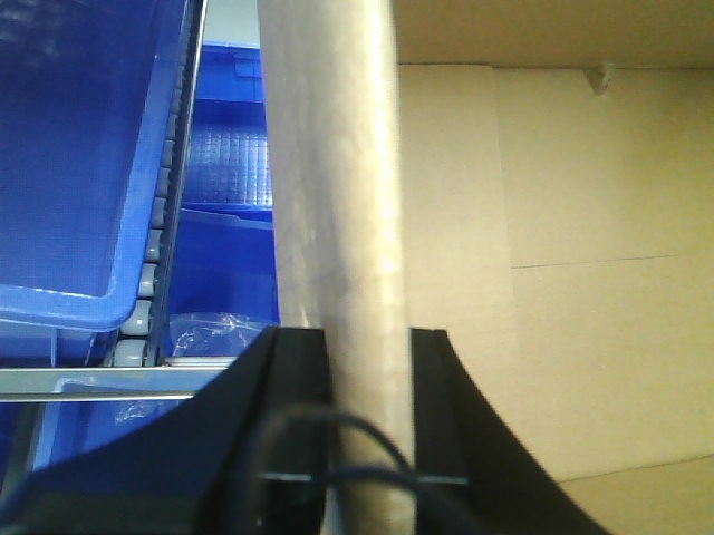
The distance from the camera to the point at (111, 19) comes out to 63.0 cm.
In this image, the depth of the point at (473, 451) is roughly 7.8 cm.
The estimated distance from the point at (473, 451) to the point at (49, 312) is 31.8 cm.
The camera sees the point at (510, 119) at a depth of 35.4 cm.
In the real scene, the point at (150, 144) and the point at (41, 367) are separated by 19.7 cm, point to point.
